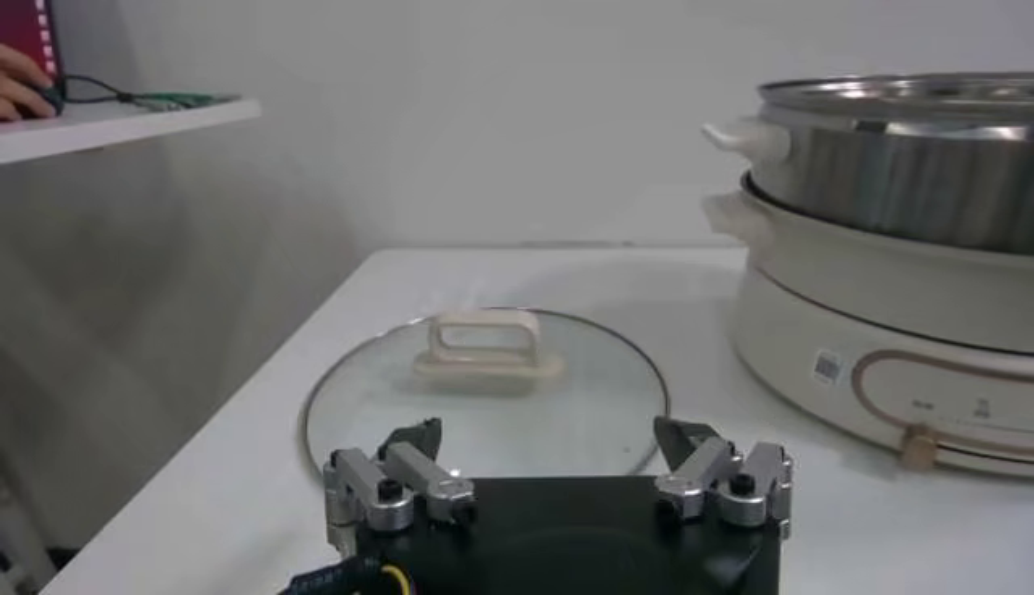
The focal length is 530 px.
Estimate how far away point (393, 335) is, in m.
0.52
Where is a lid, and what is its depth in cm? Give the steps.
Location: (543, 392)
Edges: (314, 392), (666, 392)
Apparent size = 666 − 314 = 352 px
Physical size ≈ 28.4 cm
Distance from the camera = focal length × physical size / apparent size = 530 × 28.4 / 352 = 42.8 cm
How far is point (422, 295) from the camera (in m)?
0.61
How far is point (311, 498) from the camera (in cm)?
33.3
